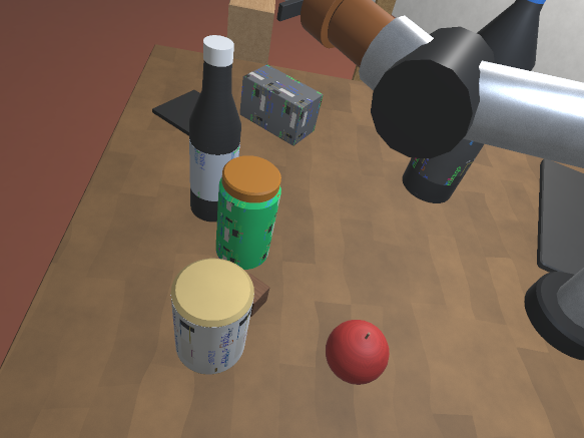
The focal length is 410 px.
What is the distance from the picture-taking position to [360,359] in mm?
404

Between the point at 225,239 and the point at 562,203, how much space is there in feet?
1.985

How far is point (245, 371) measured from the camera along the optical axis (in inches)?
17.08

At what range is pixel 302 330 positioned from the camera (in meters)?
0.479

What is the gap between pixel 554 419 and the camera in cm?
45.5

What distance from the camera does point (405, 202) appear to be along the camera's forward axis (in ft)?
2.199

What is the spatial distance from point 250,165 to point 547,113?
285mm

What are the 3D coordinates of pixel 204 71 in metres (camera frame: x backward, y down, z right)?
(-0.439, -0.150, -0.089)

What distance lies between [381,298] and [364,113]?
1.423ft

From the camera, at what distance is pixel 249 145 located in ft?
2.296

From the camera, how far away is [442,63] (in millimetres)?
353

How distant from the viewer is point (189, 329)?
358 millimetres

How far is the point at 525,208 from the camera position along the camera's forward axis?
0.716 metres

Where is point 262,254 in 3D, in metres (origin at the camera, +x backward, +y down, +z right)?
(-0.512, 0.044, -0.036)

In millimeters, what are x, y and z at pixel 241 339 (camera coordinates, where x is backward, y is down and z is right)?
(-401, 118, -49)
